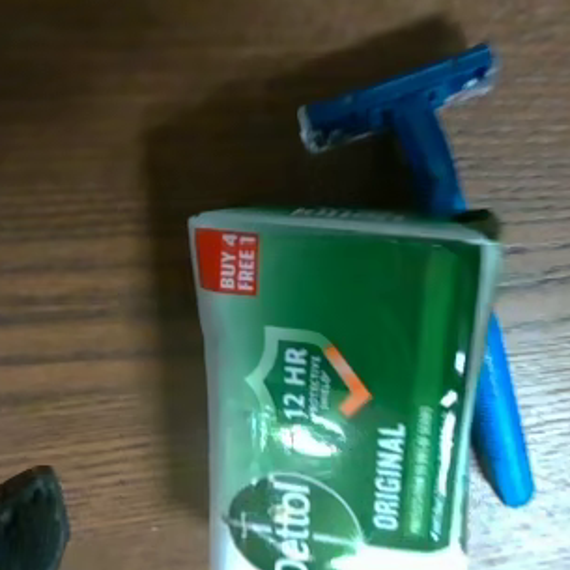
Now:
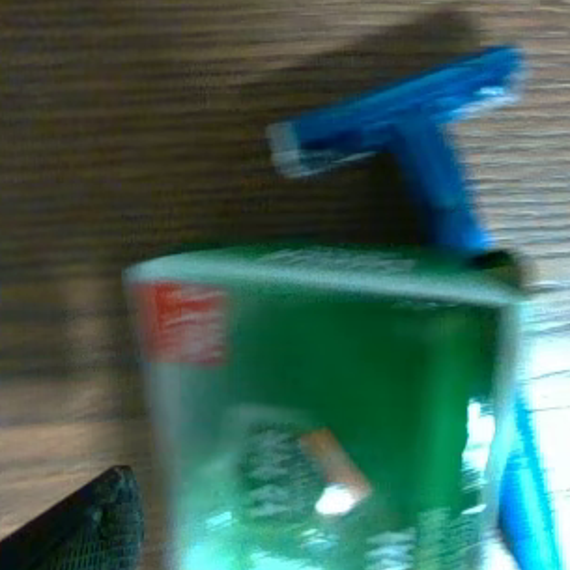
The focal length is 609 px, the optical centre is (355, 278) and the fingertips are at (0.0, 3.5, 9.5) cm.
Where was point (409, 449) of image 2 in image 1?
[406, 363]
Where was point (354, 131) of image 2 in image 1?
[363, 114]
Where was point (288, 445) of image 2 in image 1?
[304, 361]
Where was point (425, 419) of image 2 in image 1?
[420, 340]
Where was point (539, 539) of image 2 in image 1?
[510, 462]
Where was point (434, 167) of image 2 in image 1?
[427, 145]
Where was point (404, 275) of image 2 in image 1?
[406, 224]
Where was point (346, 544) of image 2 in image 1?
[351, 440]
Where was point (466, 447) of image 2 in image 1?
[454, 360]
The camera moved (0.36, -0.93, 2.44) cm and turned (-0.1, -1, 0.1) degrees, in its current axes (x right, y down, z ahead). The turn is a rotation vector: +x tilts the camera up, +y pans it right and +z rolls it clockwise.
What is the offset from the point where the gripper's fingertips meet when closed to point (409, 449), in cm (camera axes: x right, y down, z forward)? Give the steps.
In image 1: (406, 363)
Lens distortion: small
Without the rotation = (406, 363) rotated by (0.1, 1, -0.1) degrees = (417, 362)
Disparity in y = 362 - 449 = -87 px
Pixels from centre = 362 - 278 = 84 px
Depth = (focal length * move down - pixels from centre * move ahead) / disparity = (609 * (-0.93) - 84 * 2.44) / (-87) = (-566.37 - 204.96) / (-87) = -771.33 / (-87) = 8.9 cm
Right of the camera = (x - centre x) * depth / focal length = (409 - 355) * 8.9 / 609 = 0.8 cm
Down from the camera = (y - centre y) * depth / focal length = (449 - 278) * 8.9 / 609 = 2.5 cm
From the fingertips = (right, down, depth) - fingertips = (0.8, 2.5, 8.9) - (0.0, 3.5, 9.5) = (0.8, -1.0, -0.6) cm
Between the fingers? maybe
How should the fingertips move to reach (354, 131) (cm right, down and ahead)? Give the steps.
In image 1: (363, 114)
Lens distortion: small, but the point shifts too little to triangulate reliably
Depth ≈ 10.5 cm
Right of the camera = (x - centre x) * depth / focal length = (354 - 355) * 10.5 / 609 = 0.0 cm
Down from the camera = (y - centre y) * depth / focal length = (131 - 278) * 10.5 / 609 = -2.5 cm
From the fingertips = (right, down, depth) - fingertips = (0.0, -2.5, 10.5) - (0.0, 3.5, 9.5) = (0.0, -6.0, 1.0) cm
Between the fingers? no
